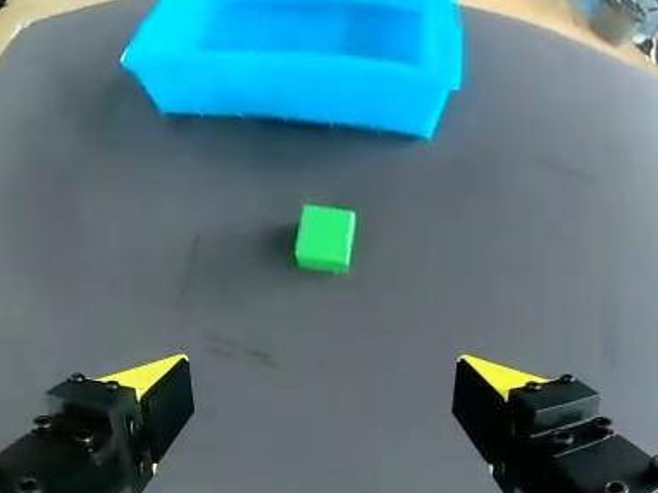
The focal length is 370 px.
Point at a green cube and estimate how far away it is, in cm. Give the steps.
Location: (322, 240)
Opposite edges: (295, 235), (353, 243)
Apparent size = √((353 - 295)² + (243 - 235)²) = 59 px
Actual size ≈ 3.2 cm
Depth = focal length · actual size / apparent size = 370 · 3.2 / 59 = 20.1 cm
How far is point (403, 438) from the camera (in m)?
0.191
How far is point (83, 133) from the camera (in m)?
0.266
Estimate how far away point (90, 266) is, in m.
0.227
